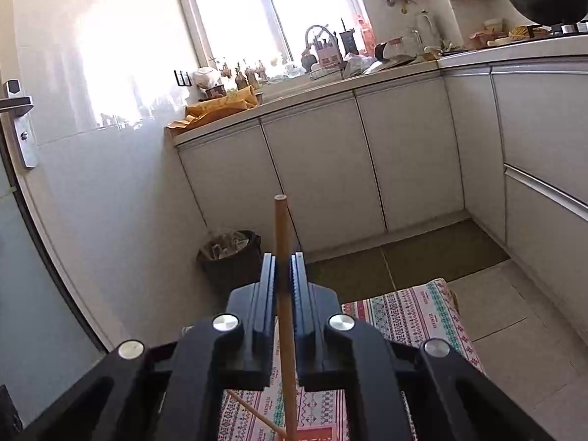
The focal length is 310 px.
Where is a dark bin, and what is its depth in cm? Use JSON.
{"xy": [241, 269], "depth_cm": 117.0}
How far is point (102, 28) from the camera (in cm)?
85.0
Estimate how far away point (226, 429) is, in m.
0.39
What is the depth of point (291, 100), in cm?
118.6
